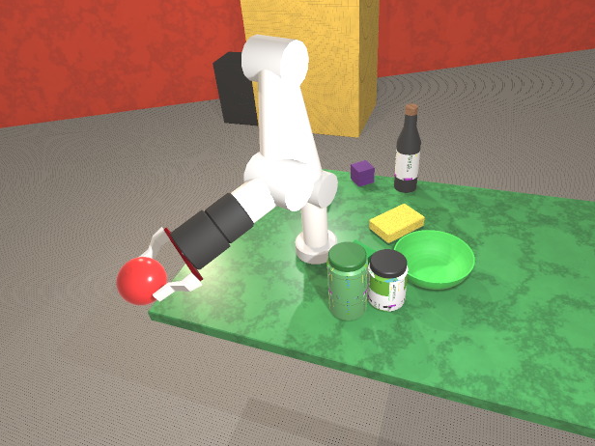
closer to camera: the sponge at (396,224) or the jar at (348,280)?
jar

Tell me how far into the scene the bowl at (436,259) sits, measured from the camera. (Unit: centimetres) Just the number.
97.7

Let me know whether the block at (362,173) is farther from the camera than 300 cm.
no

